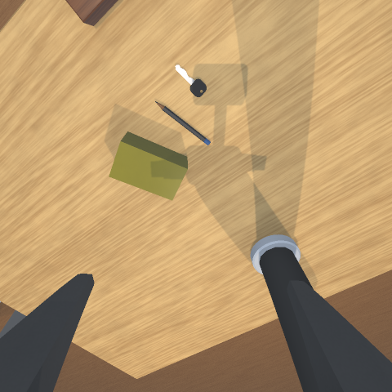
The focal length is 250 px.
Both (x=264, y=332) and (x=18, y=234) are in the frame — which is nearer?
(x=18, y=234)

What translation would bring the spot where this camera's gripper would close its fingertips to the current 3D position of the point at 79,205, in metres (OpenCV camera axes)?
(-0.195, -0.022, 0.302)

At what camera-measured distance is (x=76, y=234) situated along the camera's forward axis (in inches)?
17.39

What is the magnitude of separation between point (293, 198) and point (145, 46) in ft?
1.050

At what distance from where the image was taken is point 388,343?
6.815 ft

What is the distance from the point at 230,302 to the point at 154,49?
0.504 meters

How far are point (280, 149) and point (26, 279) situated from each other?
54.3 centimetres

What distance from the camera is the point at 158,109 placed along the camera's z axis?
34.1 cm

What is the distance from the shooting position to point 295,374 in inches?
90.05

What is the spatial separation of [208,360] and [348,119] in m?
2.320

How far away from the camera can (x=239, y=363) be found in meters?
2.149

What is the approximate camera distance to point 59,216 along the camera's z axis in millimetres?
421

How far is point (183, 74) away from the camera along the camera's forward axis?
31.9cm

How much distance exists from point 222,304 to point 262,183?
0.306m

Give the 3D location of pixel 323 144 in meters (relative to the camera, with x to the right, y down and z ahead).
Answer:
(0.192, -0.079, 0.378)

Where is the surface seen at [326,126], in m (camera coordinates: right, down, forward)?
(0.190, -0.102, 0.365)

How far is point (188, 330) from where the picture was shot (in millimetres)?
597

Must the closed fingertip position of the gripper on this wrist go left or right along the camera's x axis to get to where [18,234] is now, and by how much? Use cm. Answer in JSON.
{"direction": "left", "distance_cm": 31.9}

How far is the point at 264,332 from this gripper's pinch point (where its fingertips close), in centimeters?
216.8

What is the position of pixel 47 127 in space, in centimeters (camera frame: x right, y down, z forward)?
(-21.2, -9.9, 34.6)

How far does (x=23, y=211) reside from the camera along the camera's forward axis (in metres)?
0.413

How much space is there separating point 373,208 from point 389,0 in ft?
0.988

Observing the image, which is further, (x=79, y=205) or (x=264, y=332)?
(x=264, y=332)
